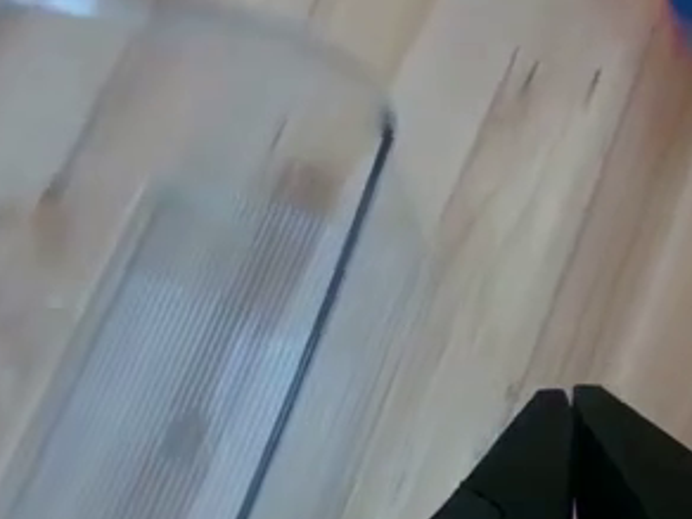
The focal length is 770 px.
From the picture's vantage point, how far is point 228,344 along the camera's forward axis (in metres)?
0.319

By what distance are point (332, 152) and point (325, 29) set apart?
0.062 meters

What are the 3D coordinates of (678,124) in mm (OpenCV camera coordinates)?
(133, -55, 292)

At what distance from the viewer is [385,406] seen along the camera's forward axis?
29.1 cm

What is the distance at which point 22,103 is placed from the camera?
0.392 meters

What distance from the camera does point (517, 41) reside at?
1.069 feet

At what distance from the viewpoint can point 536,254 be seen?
29.2 cm

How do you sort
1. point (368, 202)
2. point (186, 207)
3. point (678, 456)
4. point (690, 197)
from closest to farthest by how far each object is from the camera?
point (678, 456)
point (690, 197)
point (368, 202)
point (186, 207)

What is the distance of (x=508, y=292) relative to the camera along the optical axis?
11.46 inches

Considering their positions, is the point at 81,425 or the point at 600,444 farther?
the point at 81,425

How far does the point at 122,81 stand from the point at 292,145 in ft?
0.306

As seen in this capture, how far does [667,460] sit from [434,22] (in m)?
0.295

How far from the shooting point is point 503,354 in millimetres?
284

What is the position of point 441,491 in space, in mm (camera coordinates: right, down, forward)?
(35, 84, 274)

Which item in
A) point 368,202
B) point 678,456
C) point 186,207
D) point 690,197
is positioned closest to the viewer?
point 678,456

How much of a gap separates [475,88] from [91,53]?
18.5 cm

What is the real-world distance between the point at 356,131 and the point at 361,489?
0.148 meters

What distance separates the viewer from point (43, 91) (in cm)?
39.1

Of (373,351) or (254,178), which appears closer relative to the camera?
(373,351)

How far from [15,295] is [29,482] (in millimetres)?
80

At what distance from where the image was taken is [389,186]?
32.1 centimetres

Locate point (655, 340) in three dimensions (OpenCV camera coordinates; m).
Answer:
(0.114, 0.030, 0.268)

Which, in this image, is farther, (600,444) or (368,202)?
(368,202)
